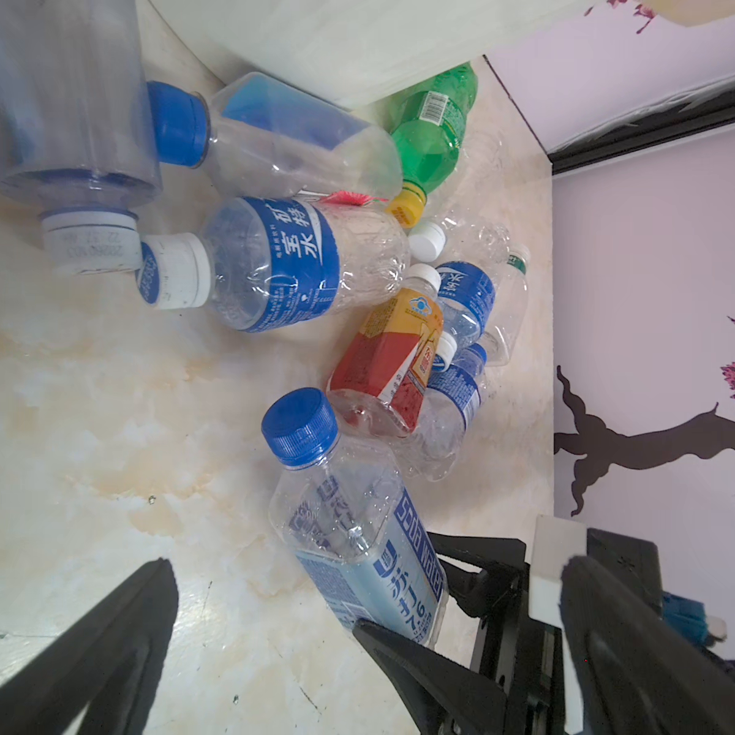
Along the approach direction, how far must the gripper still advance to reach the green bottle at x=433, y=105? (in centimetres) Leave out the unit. 31
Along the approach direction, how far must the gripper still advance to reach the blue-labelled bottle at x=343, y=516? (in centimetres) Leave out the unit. 8
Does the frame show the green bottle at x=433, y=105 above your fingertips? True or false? true
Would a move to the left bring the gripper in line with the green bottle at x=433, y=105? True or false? false
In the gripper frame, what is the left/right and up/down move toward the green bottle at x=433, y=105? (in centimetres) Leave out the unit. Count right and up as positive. (6, 10)
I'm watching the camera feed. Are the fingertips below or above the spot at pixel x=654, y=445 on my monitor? below
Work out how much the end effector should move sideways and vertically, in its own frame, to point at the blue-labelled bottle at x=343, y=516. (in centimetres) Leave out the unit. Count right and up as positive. (-1, -6)
